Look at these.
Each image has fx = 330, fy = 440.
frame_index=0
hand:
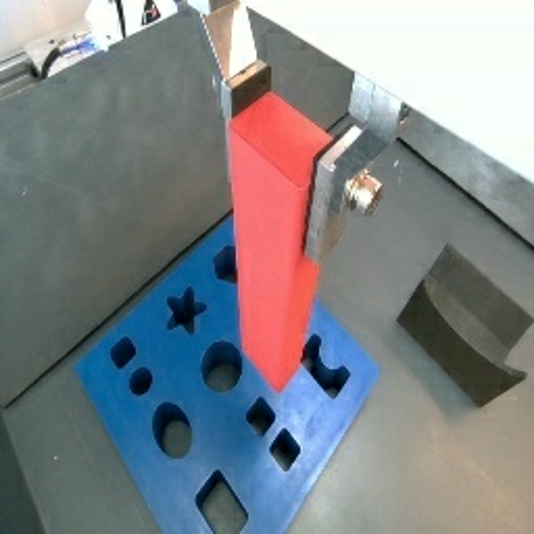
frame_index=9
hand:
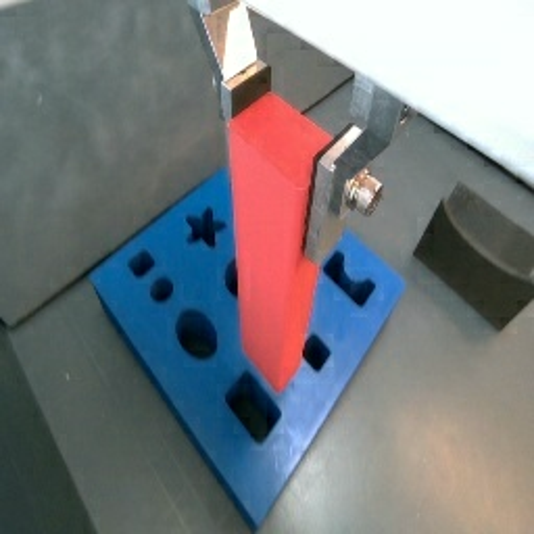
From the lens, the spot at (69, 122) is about 35 cm away.
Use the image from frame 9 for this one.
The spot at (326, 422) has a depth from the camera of 32 cm.
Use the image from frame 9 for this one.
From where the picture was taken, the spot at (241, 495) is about 24 cm away.
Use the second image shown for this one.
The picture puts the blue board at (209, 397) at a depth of 27 cm.
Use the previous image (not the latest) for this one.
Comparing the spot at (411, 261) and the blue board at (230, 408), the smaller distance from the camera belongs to the blue board at (230, 408).
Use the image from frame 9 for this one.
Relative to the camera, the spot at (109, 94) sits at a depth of 37 cm.
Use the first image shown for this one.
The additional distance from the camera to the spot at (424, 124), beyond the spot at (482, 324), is 14 cm.
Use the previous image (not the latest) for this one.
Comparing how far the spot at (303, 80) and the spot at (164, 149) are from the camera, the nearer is the spot at (164, 149).
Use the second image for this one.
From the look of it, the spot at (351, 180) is 11 cm from the camera.
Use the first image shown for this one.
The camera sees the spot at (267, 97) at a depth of 14 cm.
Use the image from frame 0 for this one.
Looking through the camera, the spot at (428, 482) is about 35 cm away.
